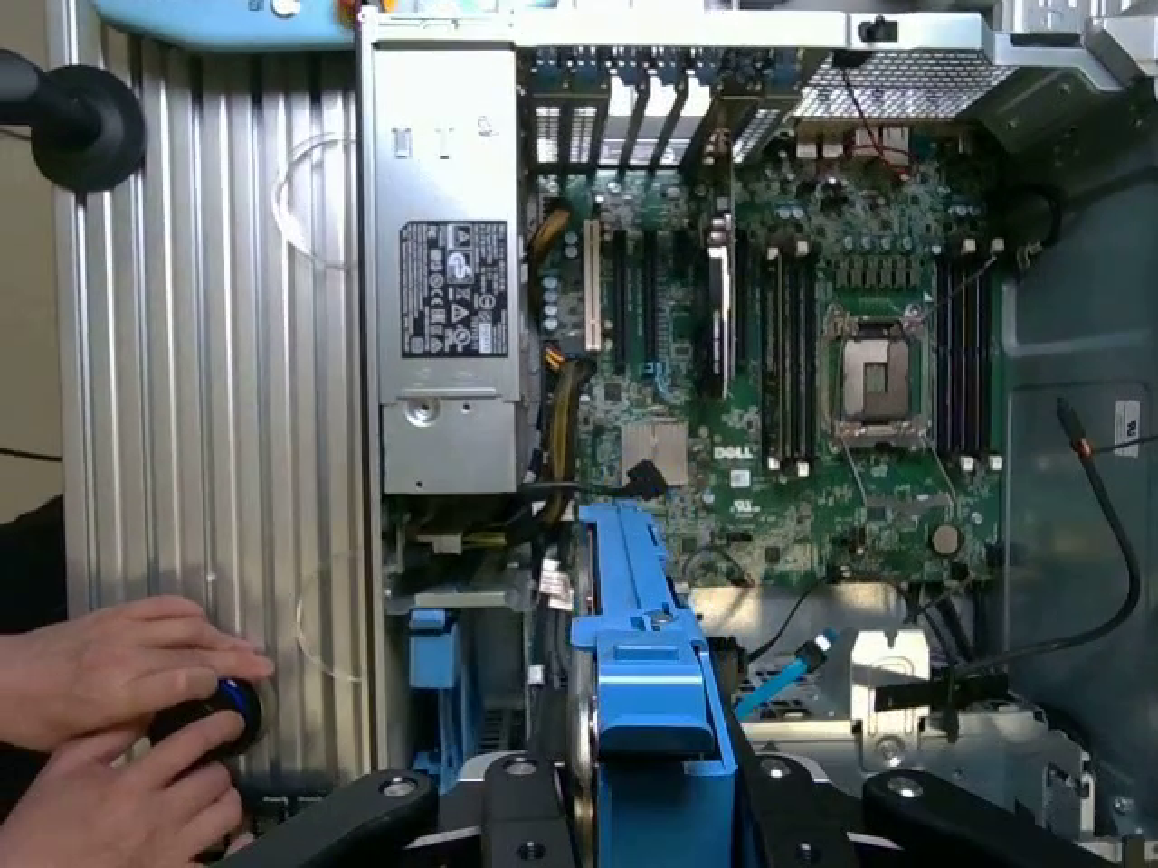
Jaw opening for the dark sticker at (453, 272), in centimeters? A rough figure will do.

Best guess: 5 centimeters.

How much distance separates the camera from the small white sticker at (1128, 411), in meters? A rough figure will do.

That's 0.38 meters.

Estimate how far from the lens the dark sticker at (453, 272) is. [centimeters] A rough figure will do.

Maybe 33 centimeters.

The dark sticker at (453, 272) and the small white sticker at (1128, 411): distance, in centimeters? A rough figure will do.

My estimate is 37 centimeters.

